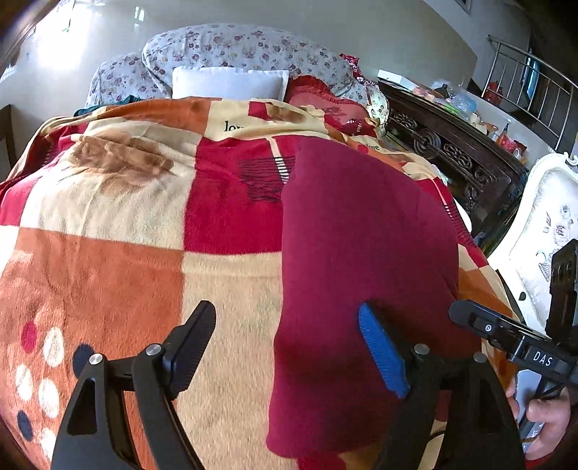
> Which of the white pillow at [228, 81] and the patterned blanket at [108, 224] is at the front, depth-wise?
the patterned blanket
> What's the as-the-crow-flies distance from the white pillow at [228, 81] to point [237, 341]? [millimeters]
about 744 mm
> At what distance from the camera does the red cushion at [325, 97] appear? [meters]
about 0.735 m
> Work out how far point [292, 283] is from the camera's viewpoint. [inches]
about 5.8 in
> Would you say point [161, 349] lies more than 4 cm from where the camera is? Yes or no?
yes
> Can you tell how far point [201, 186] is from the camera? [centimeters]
about 23.3 cm
